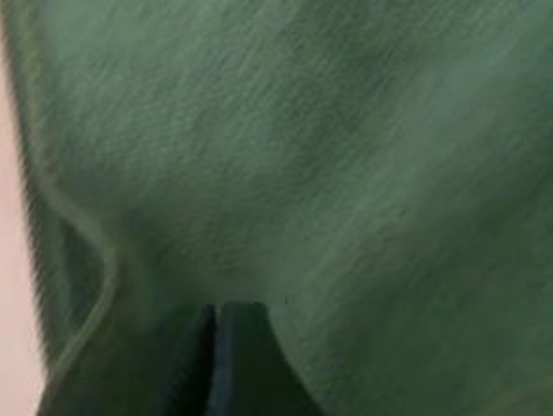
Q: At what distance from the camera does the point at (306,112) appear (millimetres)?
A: 178 mm
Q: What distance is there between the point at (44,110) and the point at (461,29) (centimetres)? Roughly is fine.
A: 11 cm
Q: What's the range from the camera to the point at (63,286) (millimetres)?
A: 193 mm
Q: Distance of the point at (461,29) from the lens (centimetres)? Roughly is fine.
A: 18 cm
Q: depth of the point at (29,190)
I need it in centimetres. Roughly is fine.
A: 19 cm
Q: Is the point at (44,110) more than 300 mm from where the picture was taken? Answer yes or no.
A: no
